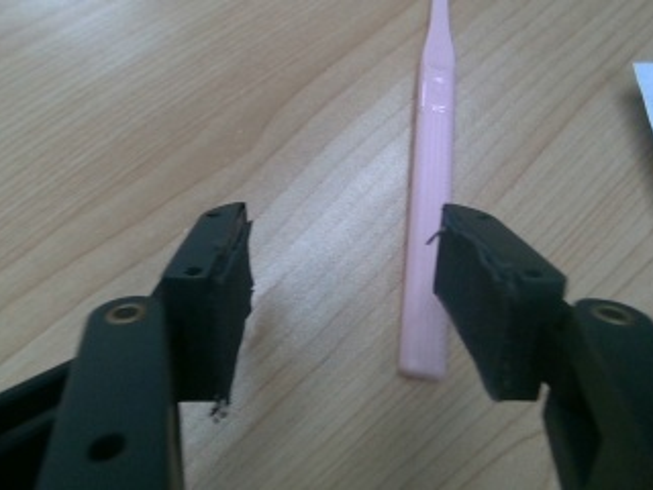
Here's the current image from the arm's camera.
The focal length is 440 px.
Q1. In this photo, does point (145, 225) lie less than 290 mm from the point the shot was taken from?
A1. Yes

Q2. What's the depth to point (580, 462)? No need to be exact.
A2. 64 mm or so.

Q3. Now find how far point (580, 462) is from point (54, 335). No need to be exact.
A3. Just about 131 mm.

